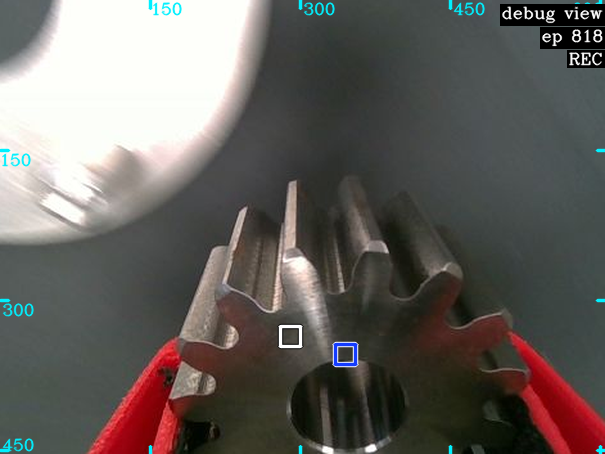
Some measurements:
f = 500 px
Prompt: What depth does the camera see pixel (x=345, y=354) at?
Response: About 67 millimetres.

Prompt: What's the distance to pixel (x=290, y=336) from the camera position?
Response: About 66 millimetres.

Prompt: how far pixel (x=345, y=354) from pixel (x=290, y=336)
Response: About 8 millimetres.

